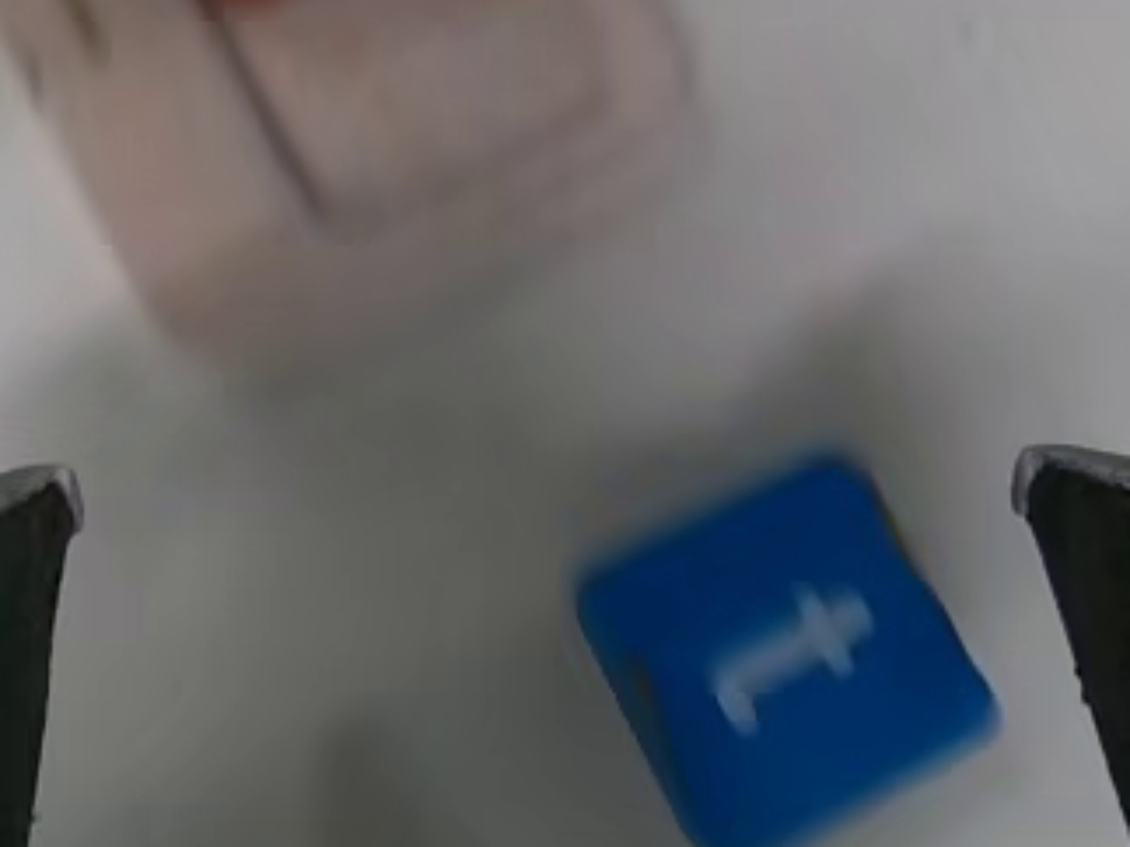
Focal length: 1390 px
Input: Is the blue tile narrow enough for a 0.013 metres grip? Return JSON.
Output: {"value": false}
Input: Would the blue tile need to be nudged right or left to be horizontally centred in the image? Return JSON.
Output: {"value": "left"}
